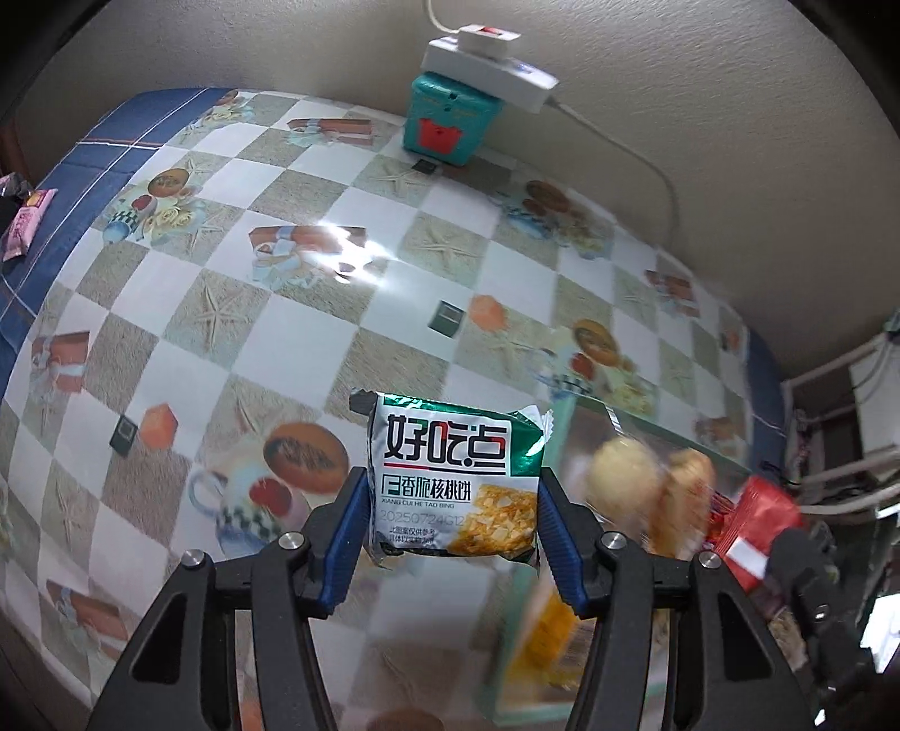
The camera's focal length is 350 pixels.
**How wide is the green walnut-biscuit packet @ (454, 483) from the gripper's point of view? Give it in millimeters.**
53 millimeters

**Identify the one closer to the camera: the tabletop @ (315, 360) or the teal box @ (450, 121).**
the tabletop

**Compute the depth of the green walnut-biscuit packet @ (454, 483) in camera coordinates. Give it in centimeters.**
10.2 centimeters

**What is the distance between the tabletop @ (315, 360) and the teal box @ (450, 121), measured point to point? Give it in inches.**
9.4 inches

